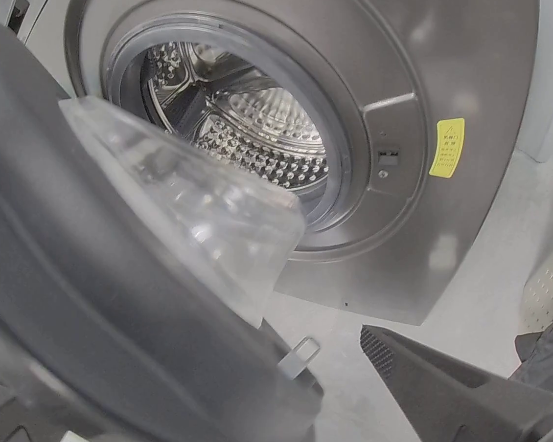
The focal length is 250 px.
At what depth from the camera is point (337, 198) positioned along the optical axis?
0.888ft

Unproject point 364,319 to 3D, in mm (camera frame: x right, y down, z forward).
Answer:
(201, 222, 556)

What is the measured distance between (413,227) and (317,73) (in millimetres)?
181

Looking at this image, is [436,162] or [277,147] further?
[277,147]

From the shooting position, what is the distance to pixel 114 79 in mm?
227

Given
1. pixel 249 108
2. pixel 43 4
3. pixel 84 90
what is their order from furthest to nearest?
pixel 249 108 → pixel 84 90 → pixel 43 4

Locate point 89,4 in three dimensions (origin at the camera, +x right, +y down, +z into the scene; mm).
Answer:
(-171, -207, 150)

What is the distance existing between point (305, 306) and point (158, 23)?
61.5 cm

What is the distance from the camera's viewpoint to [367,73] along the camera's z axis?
6.01 inches

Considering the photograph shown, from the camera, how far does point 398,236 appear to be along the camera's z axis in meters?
0.28

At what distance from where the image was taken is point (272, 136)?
55.1cm

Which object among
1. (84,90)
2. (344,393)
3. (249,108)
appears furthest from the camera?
(249,108)

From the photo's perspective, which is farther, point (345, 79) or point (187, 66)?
point (187, 66)

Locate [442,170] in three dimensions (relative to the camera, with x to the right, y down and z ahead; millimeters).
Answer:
(133, -37, 185)

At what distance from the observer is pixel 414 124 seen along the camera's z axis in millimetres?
168

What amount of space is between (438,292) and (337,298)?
203mm

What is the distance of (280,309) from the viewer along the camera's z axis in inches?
24.97

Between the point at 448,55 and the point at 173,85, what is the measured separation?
0.56 meters

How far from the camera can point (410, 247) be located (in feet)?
0.93

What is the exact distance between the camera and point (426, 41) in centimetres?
11.8

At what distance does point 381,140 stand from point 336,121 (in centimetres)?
4.0

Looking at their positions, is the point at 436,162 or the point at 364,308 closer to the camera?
the point at 436,162

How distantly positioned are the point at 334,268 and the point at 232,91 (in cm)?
45.2
